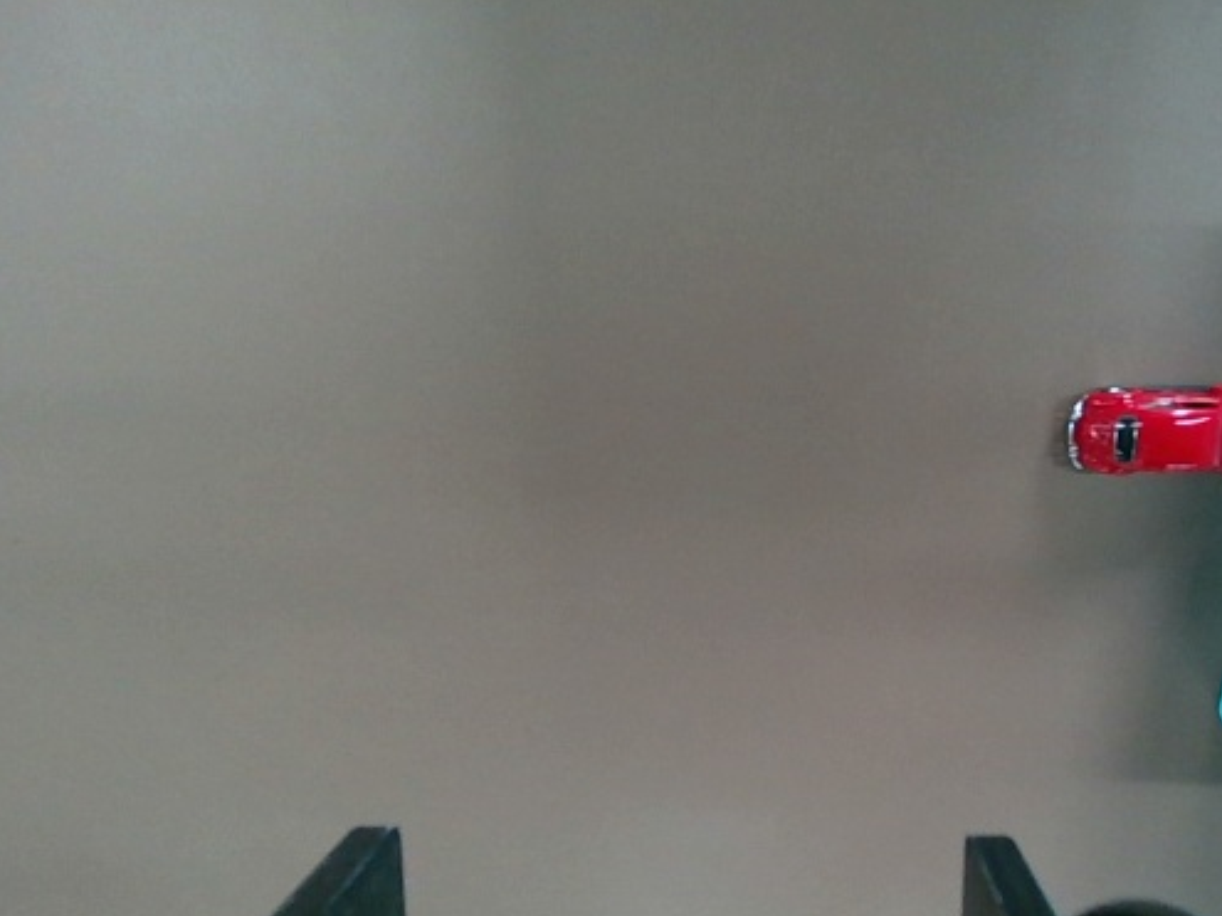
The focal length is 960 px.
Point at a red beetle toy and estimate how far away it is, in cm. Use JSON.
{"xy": [1124, 428], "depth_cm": 50.8}
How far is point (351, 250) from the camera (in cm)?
49.0
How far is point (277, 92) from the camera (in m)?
0.467
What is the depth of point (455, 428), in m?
0.518
